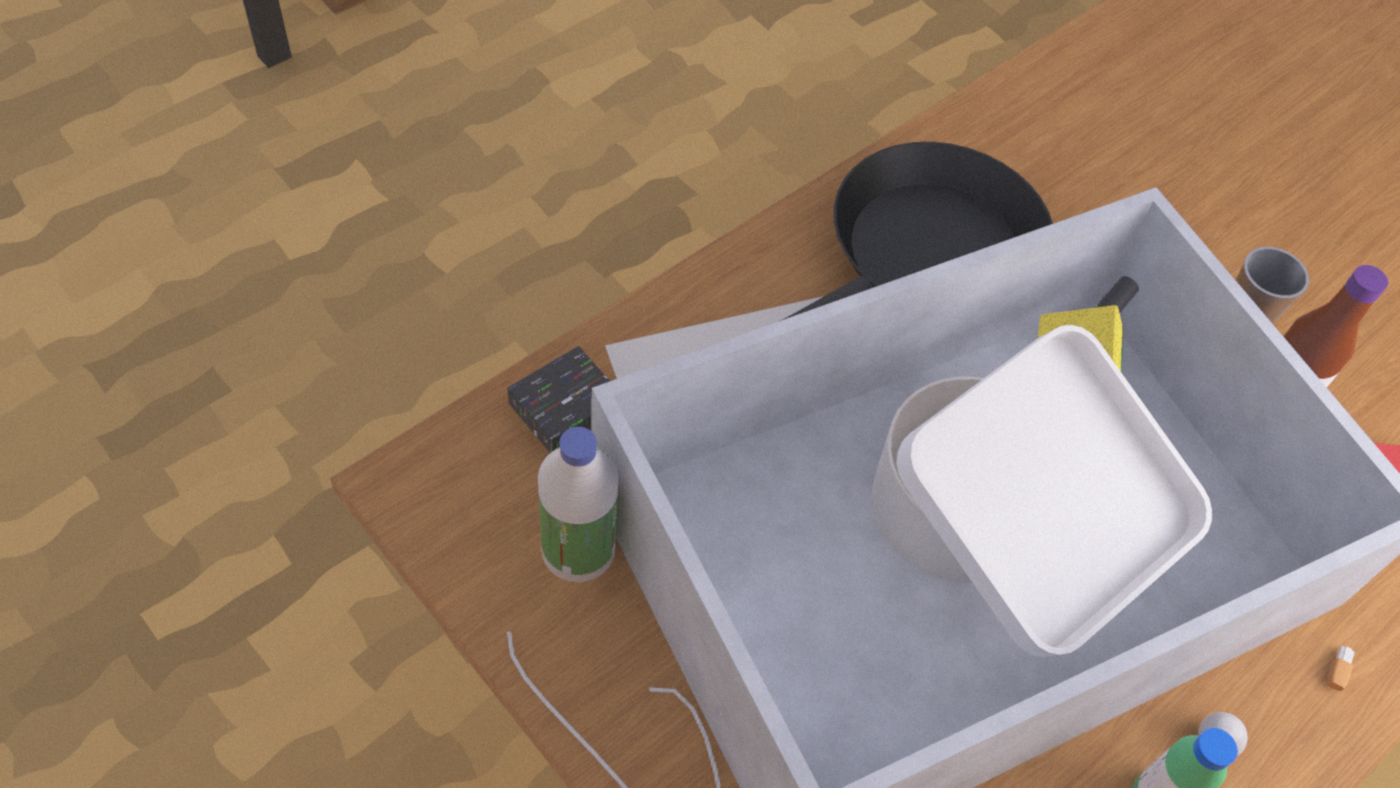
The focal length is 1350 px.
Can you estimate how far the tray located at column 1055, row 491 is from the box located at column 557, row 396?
0.47 m
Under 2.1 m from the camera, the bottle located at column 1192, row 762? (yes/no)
Yes
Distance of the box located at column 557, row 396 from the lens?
1.30 m
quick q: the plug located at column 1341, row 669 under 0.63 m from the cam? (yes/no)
No
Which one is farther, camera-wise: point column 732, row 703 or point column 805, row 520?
Point column 805, row 520
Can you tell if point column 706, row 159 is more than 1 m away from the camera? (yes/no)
Yes
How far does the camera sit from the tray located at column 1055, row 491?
1.15 m
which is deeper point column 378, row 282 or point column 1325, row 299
Point column 378, row 282
